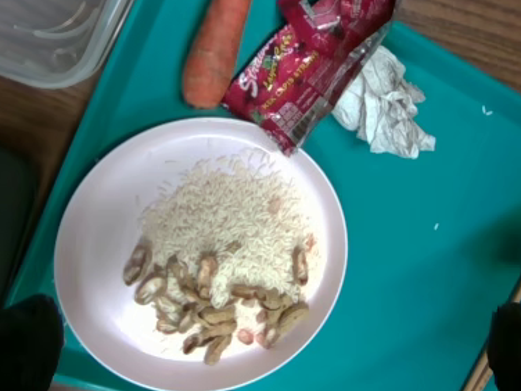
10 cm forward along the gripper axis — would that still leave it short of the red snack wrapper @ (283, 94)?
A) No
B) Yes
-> B
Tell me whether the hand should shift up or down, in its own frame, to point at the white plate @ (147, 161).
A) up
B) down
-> B
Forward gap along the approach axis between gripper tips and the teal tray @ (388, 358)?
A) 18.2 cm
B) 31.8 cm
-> A
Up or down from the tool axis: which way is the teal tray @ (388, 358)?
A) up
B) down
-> B
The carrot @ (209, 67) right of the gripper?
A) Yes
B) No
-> B
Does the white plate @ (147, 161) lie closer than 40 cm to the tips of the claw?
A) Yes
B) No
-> A
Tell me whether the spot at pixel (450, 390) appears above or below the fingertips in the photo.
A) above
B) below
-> B
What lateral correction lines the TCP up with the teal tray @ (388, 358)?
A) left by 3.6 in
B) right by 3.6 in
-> B
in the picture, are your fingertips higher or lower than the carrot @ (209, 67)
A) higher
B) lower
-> B
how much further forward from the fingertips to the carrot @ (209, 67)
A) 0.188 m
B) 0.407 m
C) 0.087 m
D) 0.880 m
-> A
